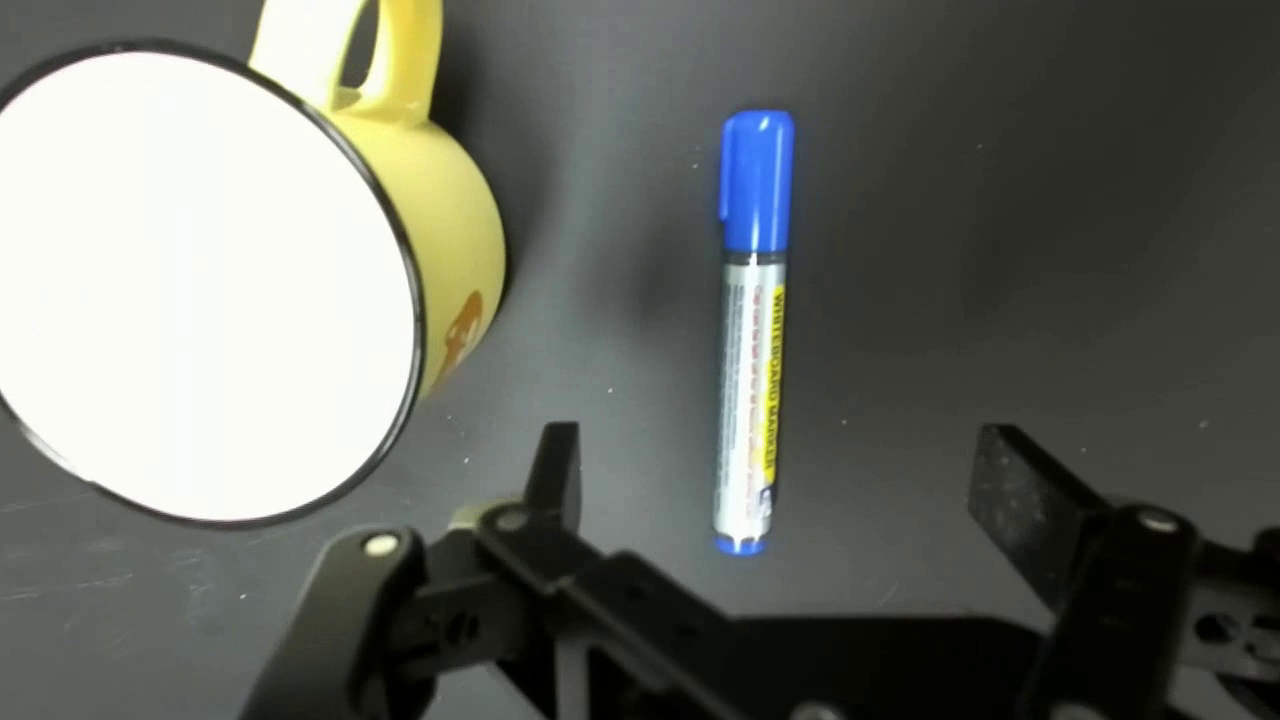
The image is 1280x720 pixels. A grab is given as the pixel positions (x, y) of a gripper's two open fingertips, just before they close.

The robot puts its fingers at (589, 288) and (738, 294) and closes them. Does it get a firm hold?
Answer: No

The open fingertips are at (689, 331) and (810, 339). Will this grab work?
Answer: Yes

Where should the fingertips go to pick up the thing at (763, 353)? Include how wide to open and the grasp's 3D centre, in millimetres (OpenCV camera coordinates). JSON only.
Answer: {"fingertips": [[682, 338], [817, 341]], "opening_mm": 40, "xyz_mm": [31, -7, 220]}

